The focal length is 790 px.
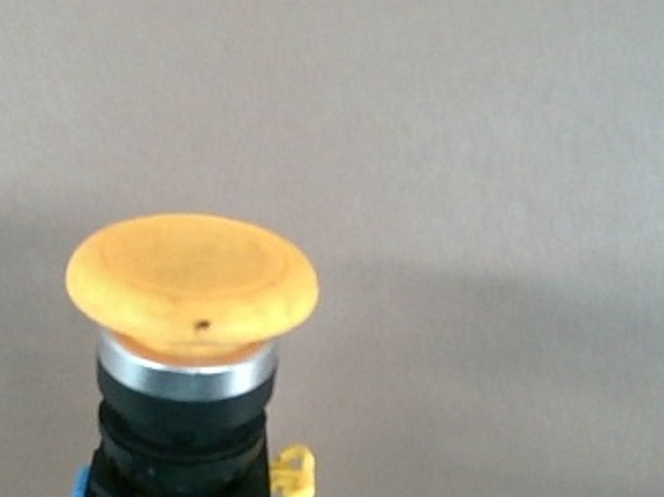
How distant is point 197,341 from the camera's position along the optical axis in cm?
10.5

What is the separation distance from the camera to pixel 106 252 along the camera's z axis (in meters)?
0.12

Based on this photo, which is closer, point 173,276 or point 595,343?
point 173,276

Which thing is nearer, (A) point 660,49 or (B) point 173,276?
(B) point 173,276

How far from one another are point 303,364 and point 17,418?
0.09 meters

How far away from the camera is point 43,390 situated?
23.4 cm

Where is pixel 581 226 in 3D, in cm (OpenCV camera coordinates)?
(7.3, -0.6, 24.5)

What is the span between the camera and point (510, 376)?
24.6 centimetres

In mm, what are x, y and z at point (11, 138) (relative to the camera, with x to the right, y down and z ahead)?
(-97, -33, 229)

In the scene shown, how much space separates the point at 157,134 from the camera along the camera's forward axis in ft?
0.77

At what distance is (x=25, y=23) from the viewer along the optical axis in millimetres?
228

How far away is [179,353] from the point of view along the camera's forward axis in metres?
0.11

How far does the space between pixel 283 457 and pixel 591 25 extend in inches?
6.55

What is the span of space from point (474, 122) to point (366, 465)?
0.11 m

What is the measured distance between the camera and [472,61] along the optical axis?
240 mm

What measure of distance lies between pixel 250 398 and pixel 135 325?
0.073ft

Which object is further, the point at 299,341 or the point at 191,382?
the point at 299,341

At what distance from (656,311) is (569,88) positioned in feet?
0.23

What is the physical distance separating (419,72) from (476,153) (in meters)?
0.03

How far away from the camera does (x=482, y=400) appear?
9.68 inches

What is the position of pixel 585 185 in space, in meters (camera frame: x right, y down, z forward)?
(0.073, -0.018, 0.245)
